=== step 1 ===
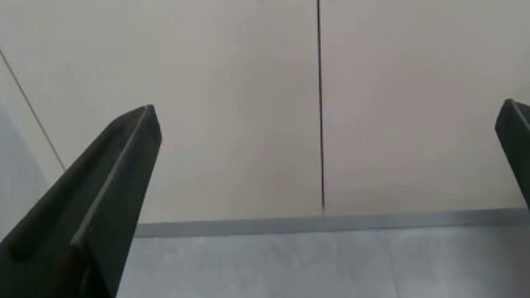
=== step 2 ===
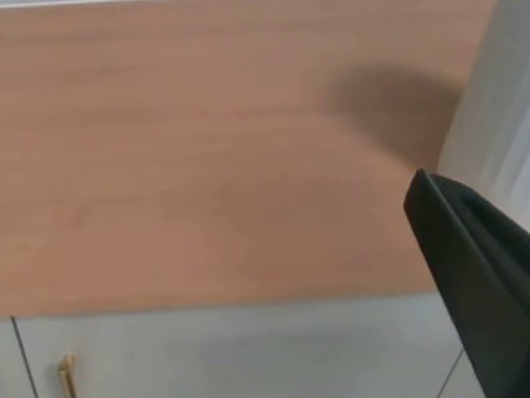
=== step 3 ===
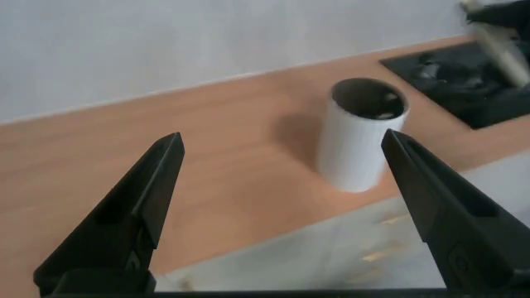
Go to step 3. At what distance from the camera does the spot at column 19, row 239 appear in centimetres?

Roughly 47.8 cm

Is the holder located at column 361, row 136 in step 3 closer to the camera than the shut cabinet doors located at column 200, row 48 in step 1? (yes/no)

Yes

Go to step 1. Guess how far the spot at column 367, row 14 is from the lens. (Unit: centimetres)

Roughly 49.5 cm

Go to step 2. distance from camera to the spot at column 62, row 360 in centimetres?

Roughly 43.7 cm

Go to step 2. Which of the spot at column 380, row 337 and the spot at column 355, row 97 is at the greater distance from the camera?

The spot at column 355, row 97

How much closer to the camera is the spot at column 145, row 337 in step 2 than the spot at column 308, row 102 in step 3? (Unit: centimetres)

31.4 cm

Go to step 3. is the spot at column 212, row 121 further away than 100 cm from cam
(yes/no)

No

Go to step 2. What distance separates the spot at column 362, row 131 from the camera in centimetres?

Roughly 57.8 cm

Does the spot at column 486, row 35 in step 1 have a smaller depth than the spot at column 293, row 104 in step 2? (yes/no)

Yes

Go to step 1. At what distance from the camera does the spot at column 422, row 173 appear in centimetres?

Roughly 66.9 cm

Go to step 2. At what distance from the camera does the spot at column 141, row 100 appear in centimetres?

Roughly 59.6 cm

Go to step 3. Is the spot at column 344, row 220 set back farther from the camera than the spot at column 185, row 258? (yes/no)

Yes

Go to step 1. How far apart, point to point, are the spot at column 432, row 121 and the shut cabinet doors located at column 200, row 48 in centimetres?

Roughly 31.4 cm

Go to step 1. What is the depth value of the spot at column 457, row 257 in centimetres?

Roughly 80.2 cm

